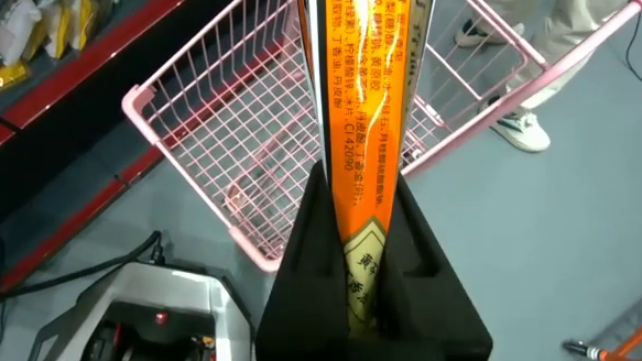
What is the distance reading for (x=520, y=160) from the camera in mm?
1337

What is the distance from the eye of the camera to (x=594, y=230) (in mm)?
1335

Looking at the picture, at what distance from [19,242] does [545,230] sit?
67.59 inches

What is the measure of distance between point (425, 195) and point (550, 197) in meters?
0.471

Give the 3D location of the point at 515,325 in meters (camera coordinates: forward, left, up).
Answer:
(1.273, -0.677, -0.508)

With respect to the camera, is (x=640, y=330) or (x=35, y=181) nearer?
(x=35, y=181)

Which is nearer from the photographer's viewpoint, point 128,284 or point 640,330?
point 128,284

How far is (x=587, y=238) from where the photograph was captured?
1.330 m

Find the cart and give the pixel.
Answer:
(247, 149)

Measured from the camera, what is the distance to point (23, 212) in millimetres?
1070

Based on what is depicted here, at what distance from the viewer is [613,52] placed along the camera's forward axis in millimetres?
1407

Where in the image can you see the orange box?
(366,126)

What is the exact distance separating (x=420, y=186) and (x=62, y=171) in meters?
1.138

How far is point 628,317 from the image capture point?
1.317 metres

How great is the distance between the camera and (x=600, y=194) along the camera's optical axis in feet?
4.432

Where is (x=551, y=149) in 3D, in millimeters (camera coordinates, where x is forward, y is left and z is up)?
(1351, -846, 115)

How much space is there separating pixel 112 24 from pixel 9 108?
0.261m

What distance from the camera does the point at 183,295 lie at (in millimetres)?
893
